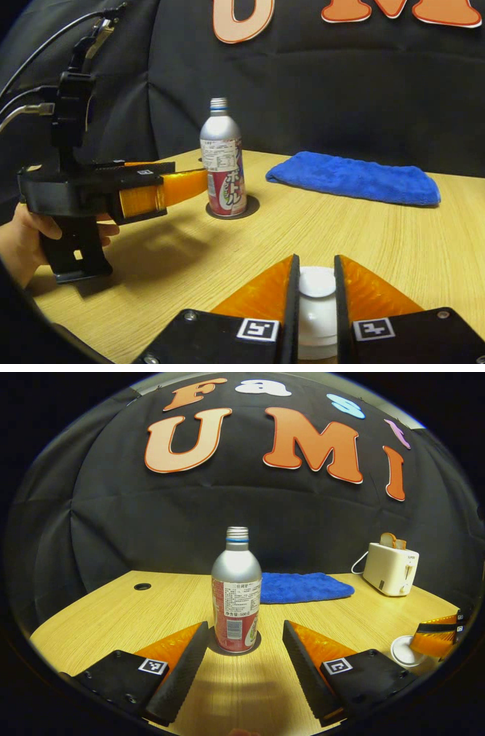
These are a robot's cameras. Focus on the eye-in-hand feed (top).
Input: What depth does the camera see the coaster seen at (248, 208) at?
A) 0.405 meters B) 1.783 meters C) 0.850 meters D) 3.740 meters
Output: A)
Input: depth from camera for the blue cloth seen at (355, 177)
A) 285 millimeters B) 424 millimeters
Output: B)
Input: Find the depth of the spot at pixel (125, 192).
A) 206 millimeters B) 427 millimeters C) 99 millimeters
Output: A)
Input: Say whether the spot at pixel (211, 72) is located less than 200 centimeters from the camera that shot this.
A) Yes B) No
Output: A)
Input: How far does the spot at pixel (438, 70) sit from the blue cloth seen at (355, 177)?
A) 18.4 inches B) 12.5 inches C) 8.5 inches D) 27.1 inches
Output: B)
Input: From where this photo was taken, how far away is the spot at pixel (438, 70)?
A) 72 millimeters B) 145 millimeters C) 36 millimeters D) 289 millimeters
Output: D)
